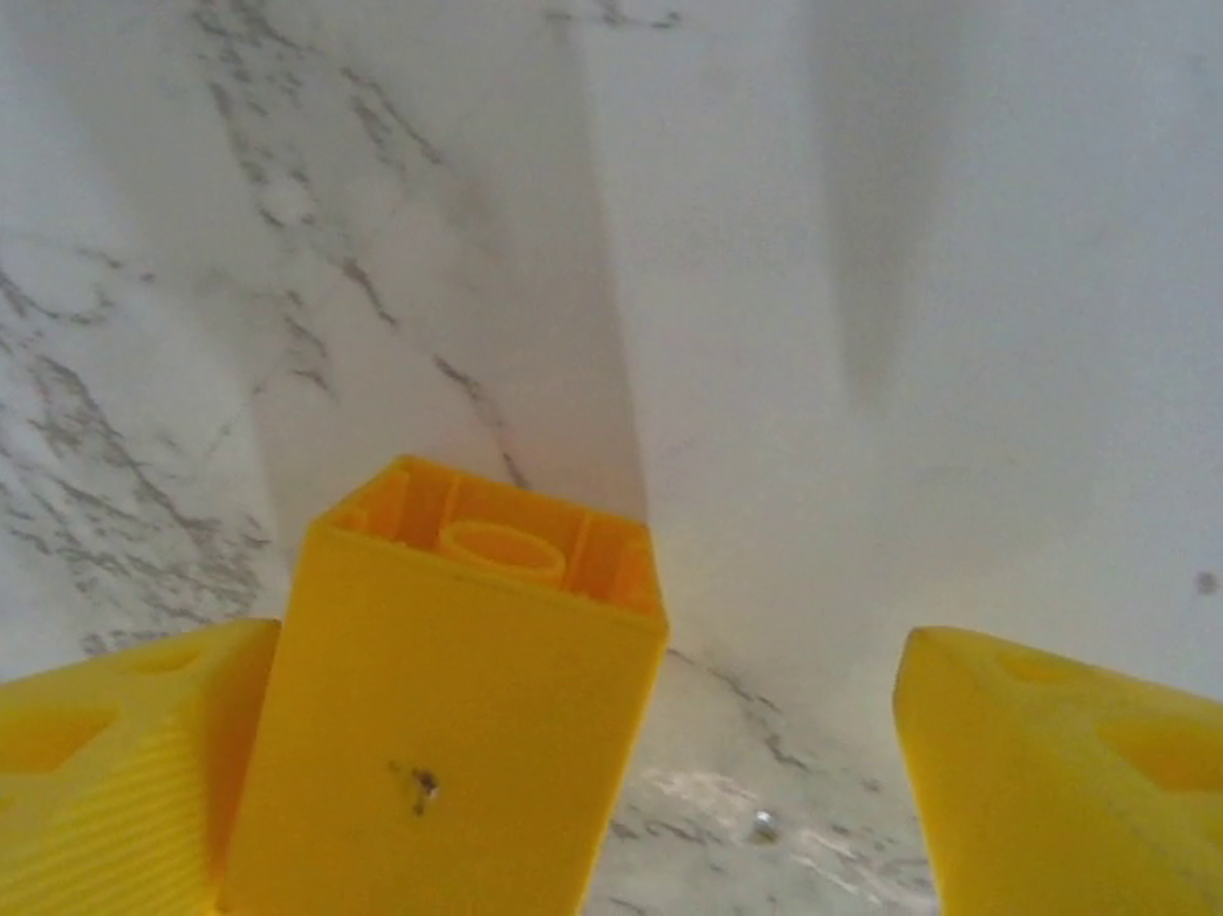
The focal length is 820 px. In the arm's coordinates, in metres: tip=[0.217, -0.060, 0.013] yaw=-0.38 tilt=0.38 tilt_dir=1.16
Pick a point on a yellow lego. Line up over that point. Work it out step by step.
Yellow lego: at (456, 716)
Where the gripper would land: (596, 666)
Error right in the image ≈ -0.012 m
Error up in the image ≈ 0.008 m (measured parallel to the ground, though from here the point appears below the landing spot)
Image right, in the arm's axes = (cos(yaw), sin(yaw)) = (cos(-0.38), sin(-0.38)) = (0.929, -0.371)
Image up, in the arm's axes = (-sin(yaw), cos(yaw)) = (0.371, 0.929)
Move = error right × image right + error up × image up = -0.012 × (0.929, -0.371) + 0.008 × (0.371, 0.929) = (-0.008, 0.012) m
New position = tip + move = (0.217, -0.060) + (-0.008, 0.012) = (0.209, -0.048) m
Length of the move = √((-0.008)² + 0.012²) = 0.014 m
Lined up already (within 0.02 m)? 0.014 < 0.02, so yes
